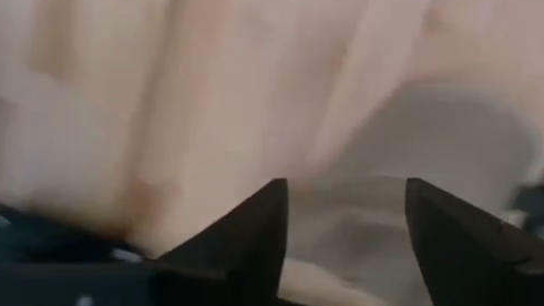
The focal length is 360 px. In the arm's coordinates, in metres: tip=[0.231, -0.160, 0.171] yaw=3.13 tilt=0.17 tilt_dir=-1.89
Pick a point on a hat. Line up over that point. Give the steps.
Hat: pixel (424, 153)
Where the gripper would land: (317, 113)
Gap right in the picture ~ 0.093 m
Gap up in the picture ~ -0.036 m
Picture right, in the arm's axes = (cos(yaw), sin(yaw)) = (cos(3.13), sin(3.13)) = (-1.000, 0.012)
Picture up, in the arm's axes = (-sin(yaw), cos(yaw)) = (-0.012, -1.000)
Move = gap right * picture right + gap up * picture up = 0.093 * (-1.000, 0.012) + (-0.036) * (-0.012, -1.000) = (-0.093, 0.037) m
New position = tip + move = (0.231, -0.160) + (-0.093, 0.037) = (0.138, -0.123) m
Length of the move = sqrt((-0.093)**2 + 0.037**2) = 0.100 m
Lined up to begin with (within 0.02 m)? 0.100 >= 0.02, so no
